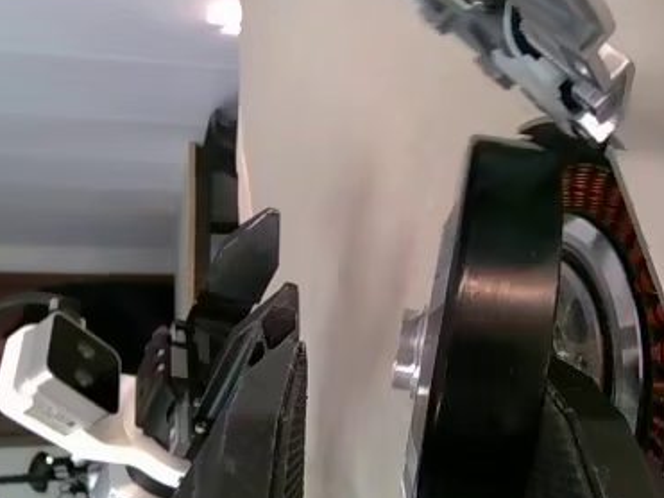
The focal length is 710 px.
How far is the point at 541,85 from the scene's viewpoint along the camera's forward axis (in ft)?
0.39

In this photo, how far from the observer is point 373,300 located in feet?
1.18

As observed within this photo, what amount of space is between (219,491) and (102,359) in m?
0.25

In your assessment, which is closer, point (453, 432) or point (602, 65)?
point (453, 432)

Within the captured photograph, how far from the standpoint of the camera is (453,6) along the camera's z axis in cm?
11.3

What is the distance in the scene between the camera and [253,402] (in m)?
0.08

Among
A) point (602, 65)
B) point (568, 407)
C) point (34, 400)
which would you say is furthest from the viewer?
point (34, 400)

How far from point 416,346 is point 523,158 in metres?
0.03

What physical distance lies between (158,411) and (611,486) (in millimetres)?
248

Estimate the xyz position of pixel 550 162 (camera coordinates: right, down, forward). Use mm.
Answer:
(28, -11, 91)

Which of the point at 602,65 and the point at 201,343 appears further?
the point at 201,343

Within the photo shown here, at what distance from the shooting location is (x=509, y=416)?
0.08 metres

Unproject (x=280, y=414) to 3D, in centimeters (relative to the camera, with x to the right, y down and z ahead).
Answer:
(-0.6, 1.9, 8.1)

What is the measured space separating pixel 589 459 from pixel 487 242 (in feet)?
0.09

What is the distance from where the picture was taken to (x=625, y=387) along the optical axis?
10.7cm

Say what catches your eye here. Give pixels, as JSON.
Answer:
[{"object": "small silver hub", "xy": [412, 355]}]

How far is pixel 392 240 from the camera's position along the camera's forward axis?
1.101 feet

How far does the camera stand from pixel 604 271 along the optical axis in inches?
4.54
